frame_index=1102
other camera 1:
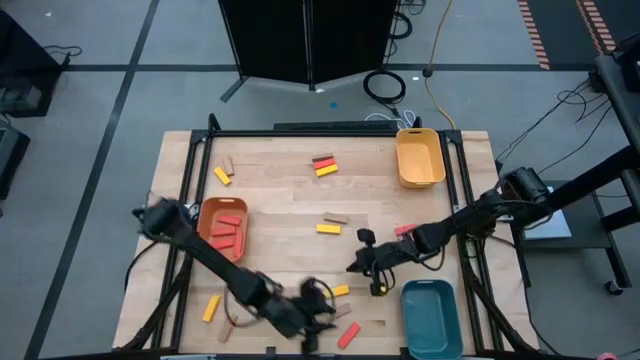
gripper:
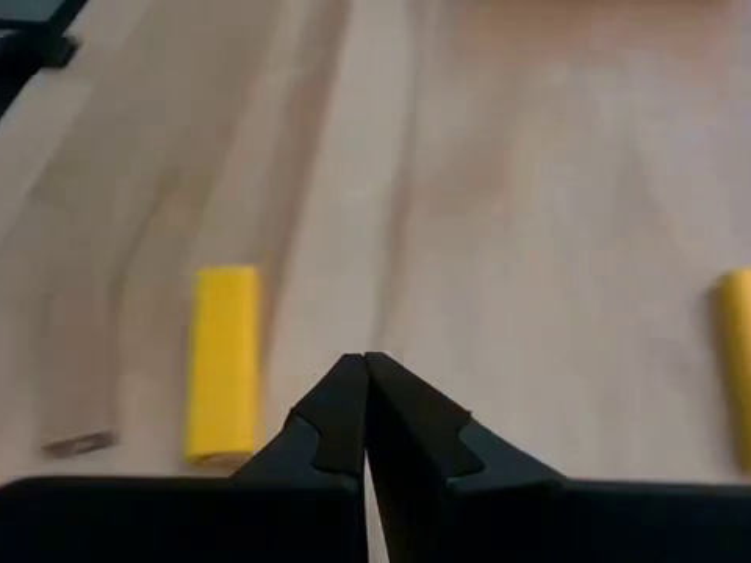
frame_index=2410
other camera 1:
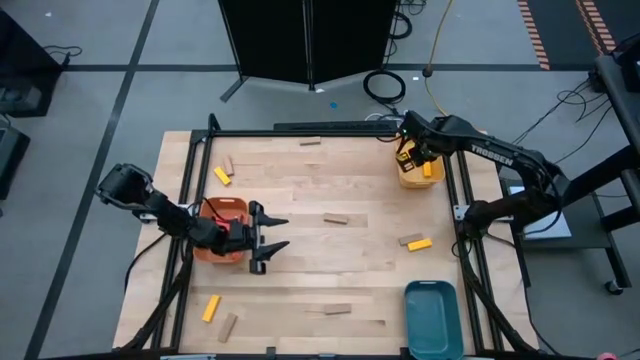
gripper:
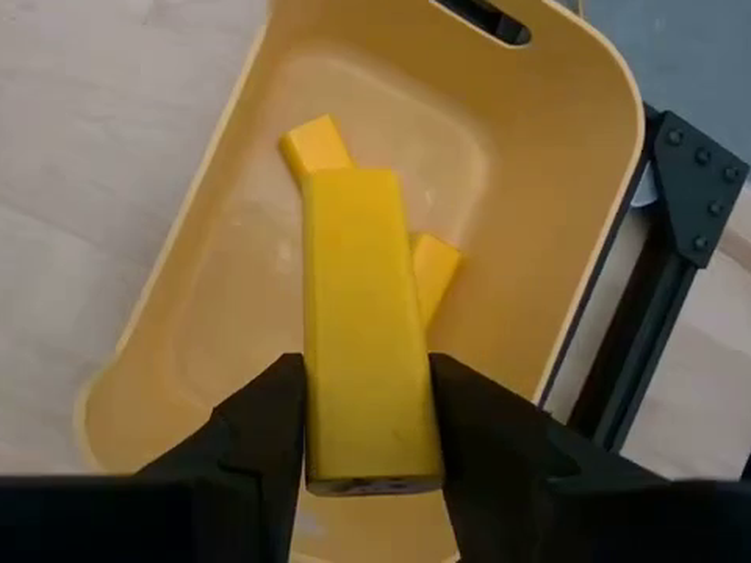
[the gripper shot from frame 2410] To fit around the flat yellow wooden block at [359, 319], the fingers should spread 0.9 inches.
